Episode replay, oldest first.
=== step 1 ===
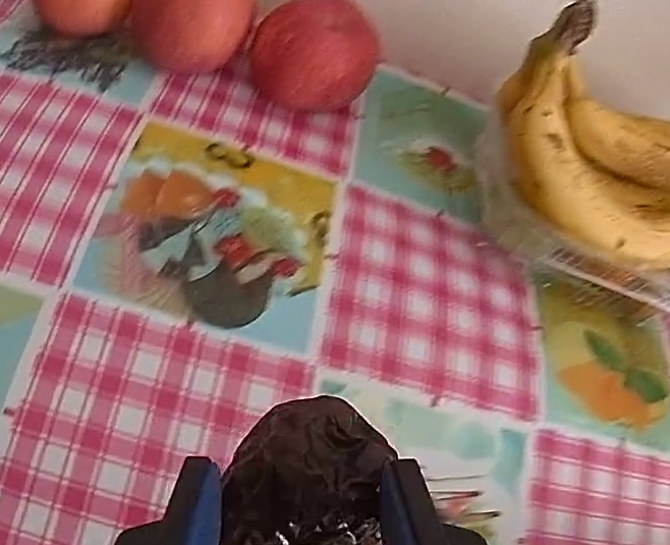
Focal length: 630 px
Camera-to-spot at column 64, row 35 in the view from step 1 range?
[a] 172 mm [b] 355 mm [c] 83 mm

b

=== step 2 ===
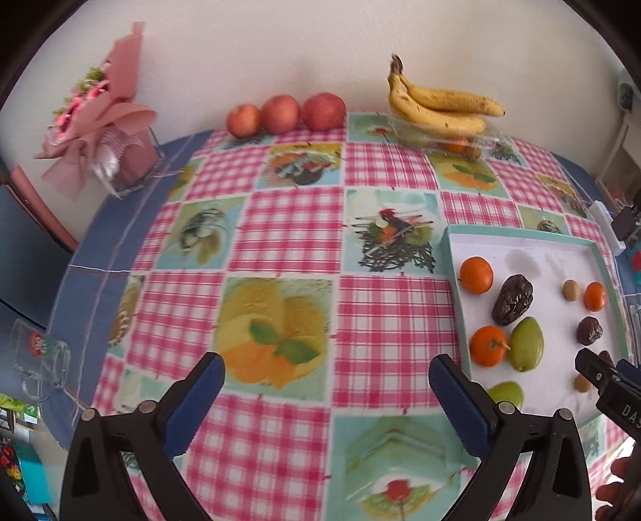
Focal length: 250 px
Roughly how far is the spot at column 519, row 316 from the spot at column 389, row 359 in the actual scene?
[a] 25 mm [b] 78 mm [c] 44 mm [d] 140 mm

d

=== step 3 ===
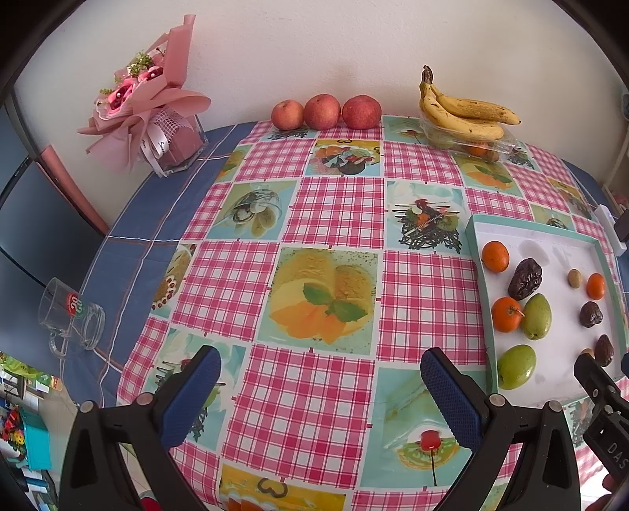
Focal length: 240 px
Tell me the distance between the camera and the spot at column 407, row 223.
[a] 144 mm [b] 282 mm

b

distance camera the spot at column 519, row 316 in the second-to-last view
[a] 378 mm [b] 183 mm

b

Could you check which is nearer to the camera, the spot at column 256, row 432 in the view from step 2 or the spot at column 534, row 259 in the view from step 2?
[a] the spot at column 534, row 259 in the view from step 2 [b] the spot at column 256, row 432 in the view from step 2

b

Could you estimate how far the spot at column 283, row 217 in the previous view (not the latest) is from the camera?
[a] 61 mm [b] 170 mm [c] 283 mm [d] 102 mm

c

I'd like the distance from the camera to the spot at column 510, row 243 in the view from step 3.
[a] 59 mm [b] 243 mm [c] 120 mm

b

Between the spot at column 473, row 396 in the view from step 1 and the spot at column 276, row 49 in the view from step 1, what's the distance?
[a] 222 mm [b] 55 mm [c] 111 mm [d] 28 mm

a

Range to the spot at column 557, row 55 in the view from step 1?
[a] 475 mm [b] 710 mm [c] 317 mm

c

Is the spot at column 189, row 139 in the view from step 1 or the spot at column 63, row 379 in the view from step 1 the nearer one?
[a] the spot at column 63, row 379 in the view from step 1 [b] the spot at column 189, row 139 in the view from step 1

a

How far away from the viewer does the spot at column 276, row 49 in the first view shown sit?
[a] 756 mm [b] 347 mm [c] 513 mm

b

